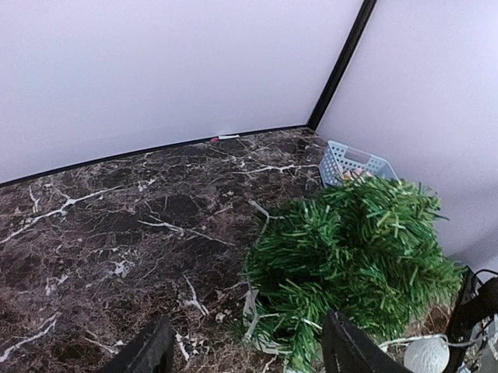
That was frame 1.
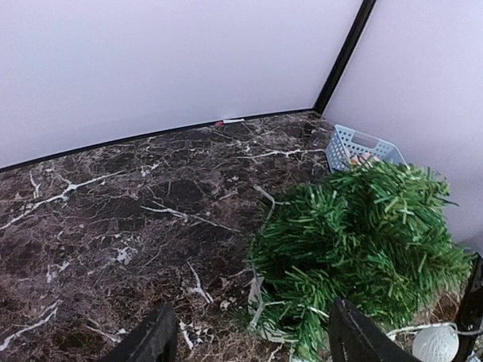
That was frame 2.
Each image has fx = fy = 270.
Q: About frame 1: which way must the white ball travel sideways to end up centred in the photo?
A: Left.
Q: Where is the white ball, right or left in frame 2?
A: Right.
